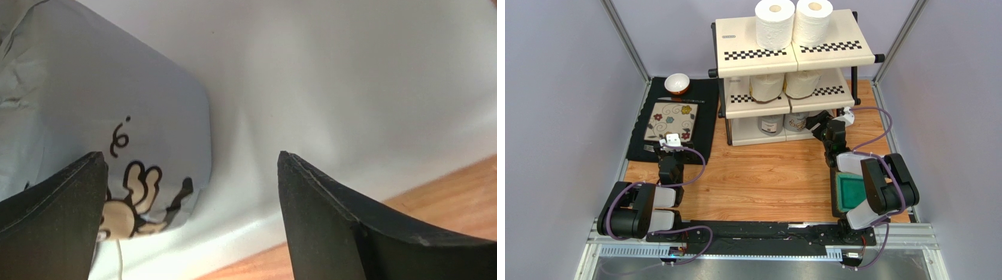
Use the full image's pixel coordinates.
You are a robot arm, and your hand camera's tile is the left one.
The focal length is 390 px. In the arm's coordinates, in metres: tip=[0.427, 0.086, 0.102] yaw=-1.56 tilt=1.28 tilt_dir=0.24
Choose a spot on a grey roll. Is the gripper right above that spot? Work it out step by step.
Grey roll: pixel (65, 130)
Going straight down, the gripper lands at: (264, 183)
Error right in the image ~ -0.029 m
Error up in the image ~ 0.010 m
Image right, in the arm's axes = (cos(yaw), sin(yaw)) = (cos(-1.56), sin(-1.56)) = (0.011, -1.000)
Image up, in the arm's axes = (-sin(yaw), cos(yaw)) = (1.000, 0.011)
Move = error right * image right + error up * image up = -0.029 * (0.011, -1.000) + 0.010 * (1.000, 0.011) = (0.010, 0.029) m
Goal = tip + move = (0.427, 0.086) + (0.010, 0.029) = (0.437, 0.115) m
Distance to move = sqrt(0.010**2 + 0.029**2) = 0.031 m
Lined up (within 0.02 m)? 0.031 >= 0.02, so no
